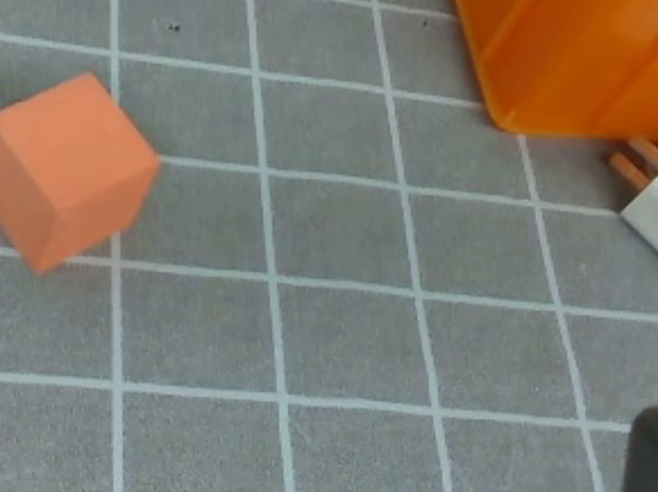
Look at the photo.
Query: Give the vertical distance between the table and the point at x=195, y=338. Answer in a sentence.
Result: It's 0.000 meters up.
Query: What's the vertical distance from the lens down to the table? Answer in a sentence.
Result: It's 0.349 meters up.
